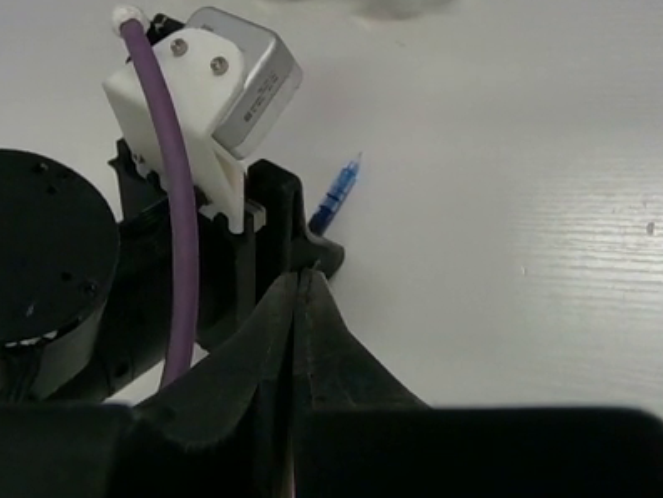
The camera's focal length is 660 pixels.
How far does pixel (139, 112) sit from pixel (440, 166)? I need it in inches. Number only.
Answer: 7.3
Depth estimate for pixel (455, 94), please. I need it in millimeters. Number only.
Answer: 373
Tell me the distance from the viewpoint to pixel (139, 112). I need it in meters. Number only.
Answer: 0.231
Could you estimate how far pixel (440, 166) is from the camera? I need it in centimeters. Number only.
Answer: 36.4
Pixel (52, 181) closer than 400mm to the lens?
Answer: yes
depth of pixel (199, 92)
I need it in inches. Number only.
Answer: 8.6
